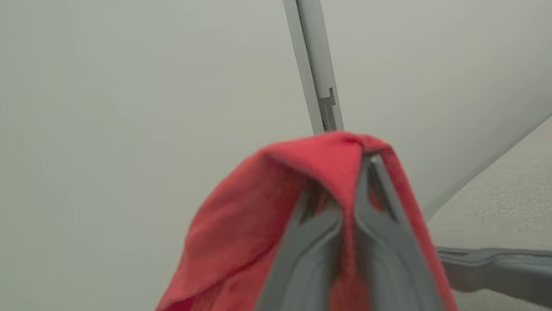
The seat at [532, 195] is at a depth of 19.8 in.
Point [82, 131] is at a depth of 21.6 in.
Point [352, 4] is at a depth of 29.2 in.
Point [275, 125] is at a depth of 27.6 in.
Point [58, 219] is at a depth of 21.8 in.
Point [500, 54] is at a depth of 42.2 in.
